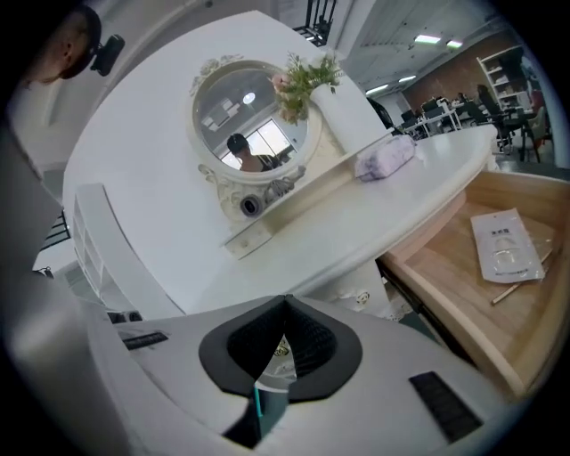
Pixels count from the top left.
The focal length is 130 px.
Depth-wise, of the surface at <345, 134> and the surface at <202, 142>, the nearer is the surface at <345, 134>.
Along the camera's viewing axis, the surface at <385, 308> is 18.8 cm out.
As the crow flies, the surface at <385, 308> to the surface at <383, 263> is 8.9 cm.
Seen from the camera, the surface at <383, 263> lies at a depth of 19.2 cm.
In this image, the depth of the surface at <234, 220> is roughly 54.3 cm.
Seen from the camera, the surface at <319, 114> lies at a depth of 40.1 cm.
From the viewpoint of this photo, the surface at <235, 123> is 47.0 cm away.
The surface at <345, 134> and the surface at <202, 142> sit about 55.9 cm from each other.
